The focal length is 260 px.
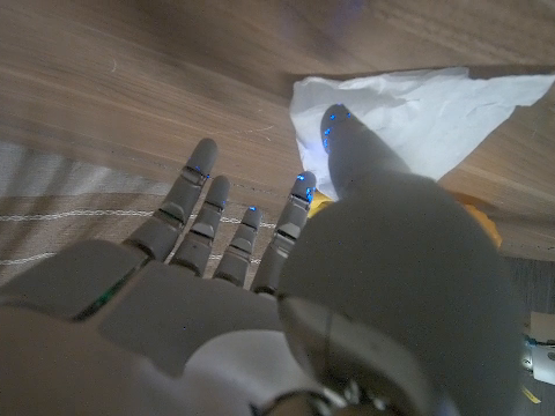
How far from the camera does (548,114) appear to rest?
160mm

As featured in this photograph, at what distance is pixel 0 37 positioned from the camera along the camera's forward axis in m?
0.17

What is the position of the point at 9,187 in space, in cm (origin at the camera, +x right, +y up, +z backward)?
(-70.2, 5.0, -59.9)

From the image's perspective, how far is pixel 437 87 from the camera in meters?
0.14

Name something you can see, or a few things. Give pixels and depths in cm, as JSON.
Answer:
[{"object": "tissue", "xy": [439, 98], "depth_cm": 15.1}]

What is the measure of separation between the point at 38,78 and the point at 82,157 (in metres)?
0.45

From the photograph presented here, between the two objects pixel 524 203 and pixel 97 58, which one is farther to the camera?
pixel 524 203

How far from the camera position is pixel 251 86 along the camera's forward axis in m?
0.17

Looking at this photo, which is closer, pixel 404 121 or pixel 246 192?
pixel 404 121

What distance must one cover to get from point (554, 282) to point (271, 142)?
2058mm

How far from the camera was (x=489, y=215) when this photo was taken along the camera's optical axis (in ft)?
1.24

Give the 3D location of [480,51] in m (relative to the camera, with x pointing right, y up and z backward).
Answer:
(0.086, 0.062, -0.125)

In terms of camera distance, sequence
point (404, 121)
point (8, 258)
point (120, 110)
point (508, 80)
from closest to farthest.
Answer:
point (508, 80) → point (404, 121) → point (120, 110) → point (8, 258)

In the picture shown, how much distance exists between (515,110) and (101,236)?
2.637ft

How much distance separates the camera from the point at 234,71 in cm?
16.3

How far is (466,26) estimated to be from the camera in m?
0.11

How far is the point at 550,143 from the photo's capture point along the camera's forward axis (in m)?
0.19

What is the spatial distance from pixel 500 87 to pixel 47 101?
38.4cm
